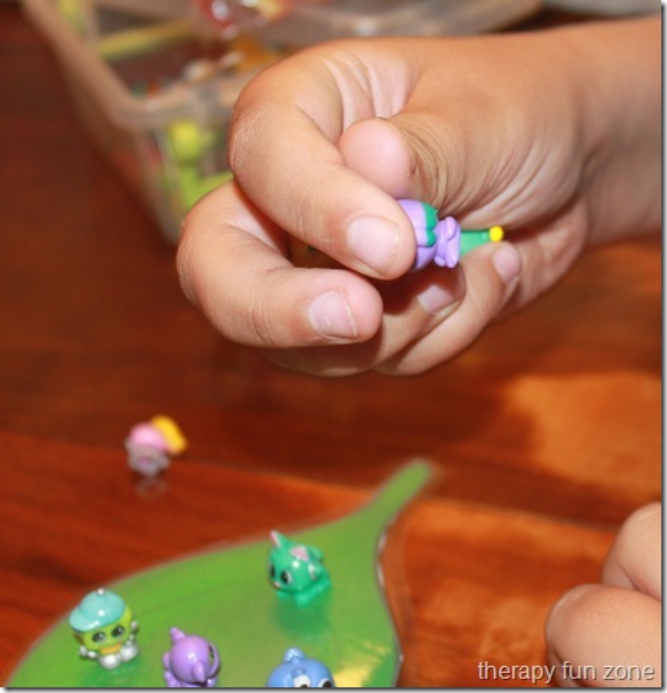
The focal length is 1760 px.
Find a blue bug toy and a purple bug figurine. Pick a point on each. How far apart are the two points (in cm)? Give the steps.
Blue bug toy: at (299, 673), depth ≈ 33.8 cm
Purple bug figurine: at (432, 235), depth ≈ 32.4 cm
Offset across the image ≈ 8.7 cm
Depth offset = 33.8 - 32.4 = 1.4 cm
Straight-line distance = sqrt(offset across the image^2 + depth offset^2) = sqrt(8.7^2 + 1.4^2) = 8.8 cm
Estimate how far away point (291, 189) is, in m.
0.326
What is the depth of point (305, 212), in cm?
32.4
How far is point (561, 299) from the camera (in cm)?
49.5
